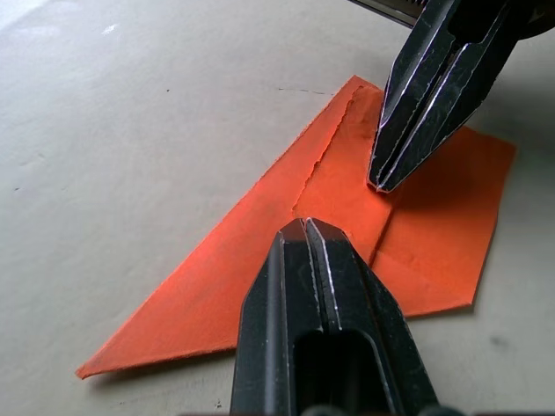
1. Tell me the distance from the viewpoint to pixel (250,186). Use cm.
11.3 centimeters
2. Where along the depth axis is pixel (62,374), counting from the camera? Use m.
0.080 meters
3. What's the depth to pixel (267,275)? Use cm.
7.1 centimeters
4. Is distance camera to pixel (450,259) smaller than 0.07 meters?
no
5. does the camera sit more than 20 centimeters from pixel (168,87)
no
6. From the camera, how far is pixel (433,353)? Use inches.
3.5 inches
